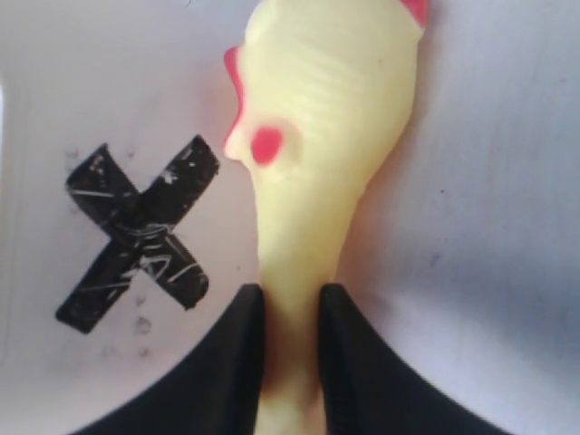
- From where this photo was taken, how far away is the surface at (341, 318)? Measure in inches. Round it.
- Around 4 in.
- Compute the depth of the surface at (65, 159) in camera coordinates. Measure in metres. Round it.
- Around 0.11 m.
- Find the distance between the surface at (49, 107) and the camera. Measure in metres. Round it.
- Around 0.11 m.
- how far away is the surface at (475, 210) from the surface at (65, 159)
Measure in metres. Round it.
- Around 0.10 m.
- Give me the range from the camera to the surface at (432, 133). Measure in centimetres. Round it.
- Around 12 cm.
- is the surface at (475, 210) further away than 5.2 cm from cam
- Yes.
